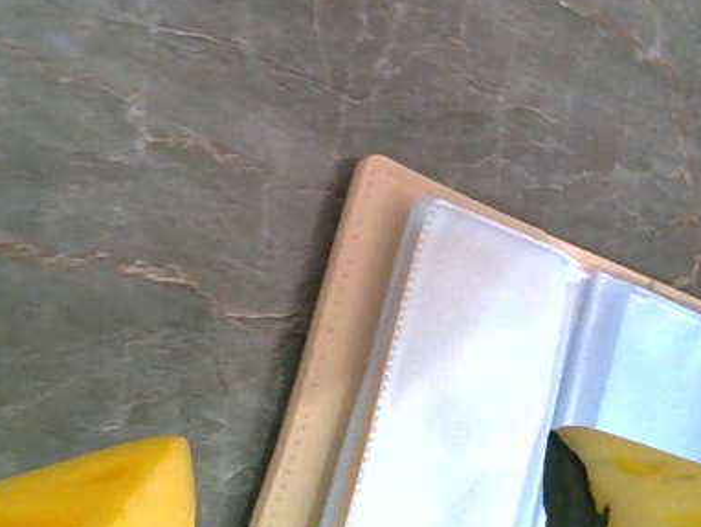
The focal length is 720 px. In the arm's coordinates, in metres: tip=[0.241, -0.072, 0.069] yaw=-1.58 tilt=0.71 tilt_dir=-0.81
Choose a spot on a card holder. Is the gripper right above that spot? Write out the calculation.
Card holder: at (483, 401)
Going straight down, the gripper lands at: (207, 378)
Offset right in the picture ≈ 0.067 m
Offset up in the picture ≈ -0.012 m
Picture right, in the arm's axes = (cos(yaw), sin(yaw)) = (cos(-1.58), sin(-1.58)) = (-0.009, -1.000)
Picture up, in the arm's axes = (-sin(yaw), cos(yaw)) = (1.000, -0.009)
Move = offset right * picture right + offset up * picture up = 0.067 * (-0.009, -1.000) + (-0.012) * (1.000, -0.009) = (-0.013, -0.067) m
Target = tip + move = (0.241, -0.072) + (-0.013, -0.067) = (0.228, -0.139) m
Length of the move = sqrt((-0.013)^2 + (-0.067)^2) = 0.068 m
Lined up (within 0.02 m)? 0.068 >= 0.02, so no
